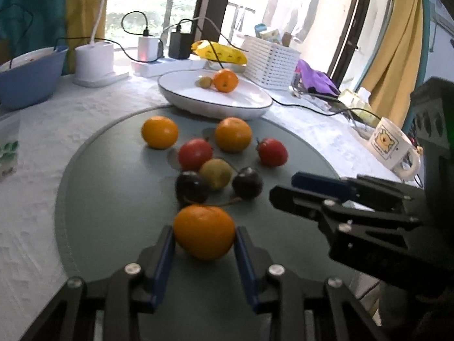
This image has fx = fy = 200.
| true width of the orange at <203, 230> | 4 centimeters |
| the orange at <203, 230> depth | 10 centimeters |
| the red fruit at <271, 150> observed depth | 19 centimeters |
| the plate at <248, 102> to the orange at <203, 230> straight line | 27 centimeters |
